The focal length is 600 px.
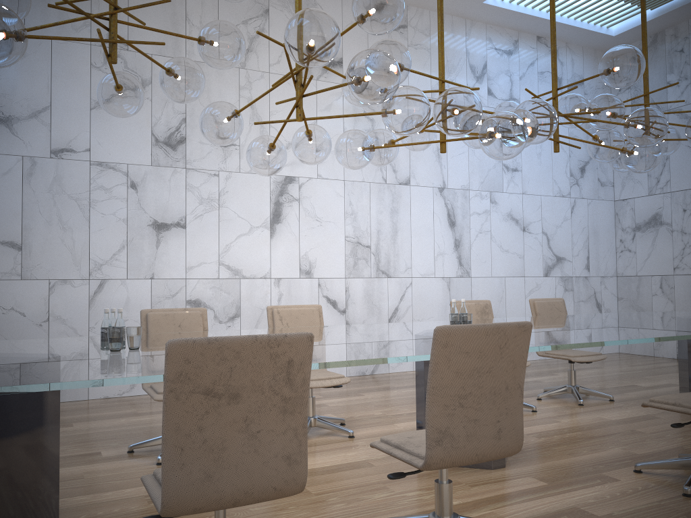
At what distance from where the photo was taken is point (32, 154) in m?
6.08

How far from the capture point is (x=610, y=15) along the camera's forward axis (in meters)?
8.89

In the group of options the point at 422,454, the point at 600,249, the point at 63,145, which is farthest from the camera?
the point at 600,249

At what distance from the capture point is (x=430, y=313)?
8.17 metres

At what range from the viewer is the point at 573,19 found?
8.96 metres

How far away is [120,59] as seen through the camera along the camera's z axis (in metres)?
6.50

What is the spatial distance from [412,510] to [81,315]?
4471mm

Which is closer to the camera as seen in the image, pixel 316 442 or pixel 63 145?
pixel 316 442

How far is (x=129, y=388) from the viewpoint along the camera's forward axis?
21.0 ft

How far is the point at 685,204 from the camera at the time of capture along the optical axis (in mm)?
8811

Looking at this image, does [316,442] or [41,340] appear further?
[316,442]

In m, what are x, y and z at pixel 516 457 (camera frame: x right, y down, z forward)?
(1.13, 1.32, 3.96)

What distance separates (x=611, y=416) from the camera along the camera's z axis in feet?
16.9

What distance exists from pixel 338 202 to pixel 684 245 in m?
5.25

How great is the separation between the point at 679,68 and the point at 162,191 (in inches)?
301

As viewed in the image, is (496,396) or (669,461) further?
(669,461)

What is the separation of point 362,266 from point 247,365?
5.81m

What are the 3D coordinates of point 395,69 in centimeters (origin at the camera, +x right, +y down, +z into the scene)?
(25, -96, 303)

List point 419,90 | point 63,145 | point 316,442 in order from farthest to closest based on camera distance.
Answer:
point 63,145, point 316,442, point 419,90

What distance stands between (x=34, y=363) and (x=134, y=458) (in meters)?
1.74

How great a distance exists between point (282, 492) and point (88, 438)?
3172mm

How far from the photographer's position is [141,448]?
4310 millimetres

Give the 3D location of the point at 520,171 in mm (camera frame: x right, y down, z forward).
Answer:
(2638, -1316, 9014)
